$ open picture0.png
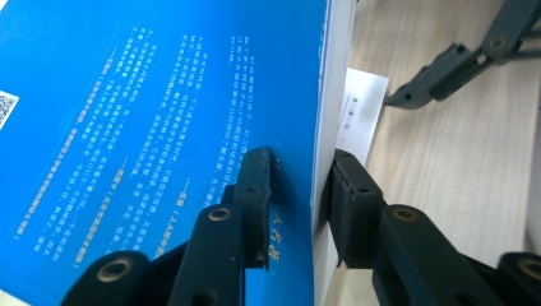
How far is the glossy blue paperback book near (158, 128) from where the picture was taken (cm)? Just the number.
18.2
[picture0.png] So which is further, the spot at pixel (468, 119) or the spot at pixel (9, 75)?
spot at pixel (9, 75)
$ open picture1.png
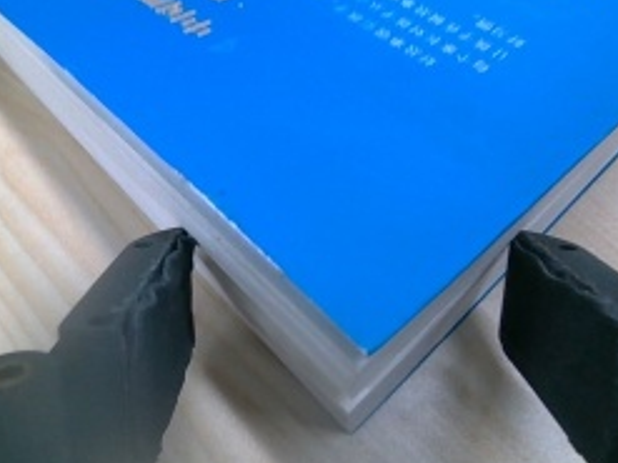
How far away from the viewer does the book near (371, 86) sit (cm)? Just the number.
8.0
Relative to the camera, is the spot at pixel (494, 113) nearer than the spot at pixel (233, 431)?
yes
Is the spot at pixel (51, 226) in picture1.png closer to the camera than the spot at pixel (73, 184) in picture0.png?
yes
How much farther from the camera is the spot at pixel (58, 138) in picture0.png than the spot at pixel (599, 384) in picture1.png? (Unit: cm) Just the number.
11.9
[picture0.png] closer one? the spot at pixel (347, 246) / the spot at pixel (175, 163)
spot at pixel (347, 246)
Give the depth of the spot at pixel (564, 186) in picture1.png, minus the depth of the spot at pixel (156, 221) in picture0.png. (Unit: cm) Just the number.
-8.7
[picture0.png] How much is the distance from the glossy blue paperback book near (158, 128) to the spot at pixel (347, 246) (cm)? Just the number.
14.8
